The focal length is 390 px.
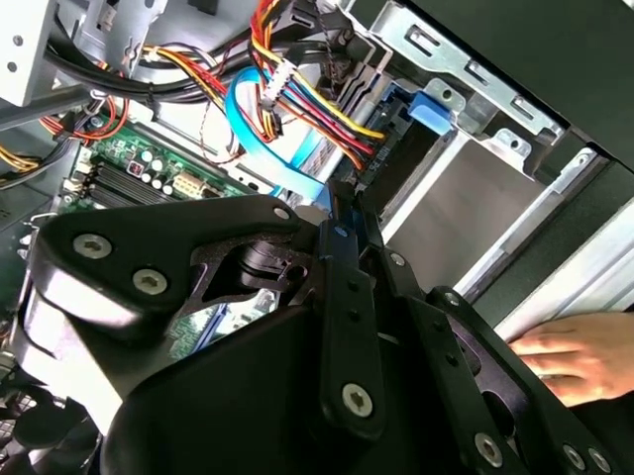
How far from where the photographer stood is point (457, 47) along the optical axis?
0.435 feet

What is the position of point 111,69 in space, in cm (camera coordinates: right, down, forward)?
(-12.5, -10.2, 23.8)

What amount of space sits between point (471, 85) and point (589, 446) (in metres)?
0.114

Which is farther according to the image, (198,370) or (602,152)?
(602,152)

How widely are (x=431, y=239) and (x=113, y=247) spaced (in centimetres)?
23.0

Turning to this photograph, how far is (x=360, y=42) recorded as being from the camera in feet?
0.847

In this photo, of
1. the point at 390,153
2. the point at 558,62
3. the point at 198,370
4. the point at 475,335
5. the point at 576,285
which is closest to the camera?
the point at 198,370

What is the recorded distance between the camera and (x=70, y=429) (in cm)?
31.5

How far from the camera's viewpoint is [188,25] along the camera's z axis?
275 mm

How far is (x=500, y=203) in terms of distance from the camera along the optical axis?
209mm

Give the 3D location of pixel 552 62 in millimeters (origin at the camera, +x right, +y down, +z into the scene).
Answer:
(80, -59, 131)

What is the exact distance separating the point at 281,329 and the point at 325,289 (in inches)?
0.55

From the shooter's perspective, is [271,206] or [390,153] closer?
[271,206]

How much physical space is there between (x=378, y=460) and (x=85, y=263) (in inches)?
2.33

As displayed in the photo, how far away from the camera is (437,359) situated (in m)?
0.083

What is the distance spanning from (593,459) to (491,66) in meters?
0.119

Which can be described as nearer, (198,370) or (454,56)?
(198,370)

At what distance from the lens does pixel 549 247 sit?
16.3 cm

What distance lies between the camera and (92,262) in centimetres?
6.8

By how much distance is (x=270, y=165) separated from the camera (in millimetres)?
153

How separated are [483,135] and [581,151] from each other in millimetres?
36

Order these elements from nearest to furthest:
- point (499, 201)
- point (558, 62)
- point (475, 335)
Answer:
point (475, 335) < point (558, 62) < point (499, 201)

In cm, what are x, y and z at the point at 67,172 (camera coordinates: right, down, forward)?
(-20.3, -5.2, 31.8)
